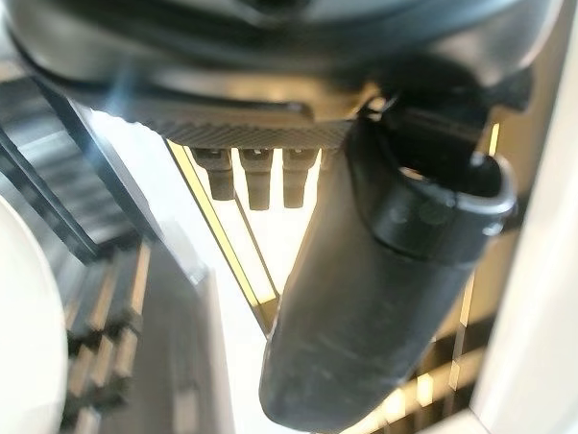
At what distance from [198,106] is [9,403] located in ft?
0.743

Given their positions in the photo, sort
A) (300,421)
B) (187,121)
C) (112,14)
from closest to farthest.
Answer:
(112,14) → (187,121) → (300,421)

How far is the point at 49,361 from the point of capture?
204mm

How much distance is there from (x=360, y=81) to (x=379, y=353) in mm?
62

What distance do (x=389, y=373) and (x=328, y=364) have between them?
0.016m

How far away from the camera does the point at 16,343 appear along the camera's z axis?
185mm

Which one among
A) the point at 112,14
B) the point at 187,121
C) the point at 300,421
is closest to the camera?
the point at 112,14

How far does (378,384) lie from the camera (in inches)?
3.04

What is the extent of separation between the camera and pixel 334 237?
63 mm

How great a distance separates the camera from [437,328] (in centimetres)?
6.9

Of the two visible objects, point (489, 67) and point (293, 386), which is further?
point (293, 386)

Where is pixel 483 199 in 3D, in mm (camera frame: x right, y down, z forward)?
(35, -3, 52)

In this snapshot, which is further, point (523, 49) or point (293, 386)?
point (293, 386)

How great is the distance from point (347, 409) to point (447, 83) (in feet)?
0.295

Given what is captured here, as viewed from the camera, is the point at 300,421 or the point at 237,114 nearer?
the point at 237,114

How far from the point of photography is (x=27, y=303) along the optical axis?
19.8 centimetres

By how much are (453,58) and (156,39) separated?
0.149 feet

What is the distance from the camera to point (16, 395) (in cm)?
17.4

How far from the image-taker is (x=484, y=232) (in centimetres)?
5.3

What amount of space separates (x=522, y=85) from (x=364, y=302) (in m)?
0.051

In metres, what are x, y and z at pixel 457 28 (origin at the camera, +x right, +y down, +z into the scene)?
(0.024, -0.027, 0.043)

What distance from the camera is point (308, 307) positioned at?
0.073 m

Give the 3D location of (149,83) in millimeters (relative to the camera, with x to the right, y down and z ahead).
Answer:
(-24, -23, 51)
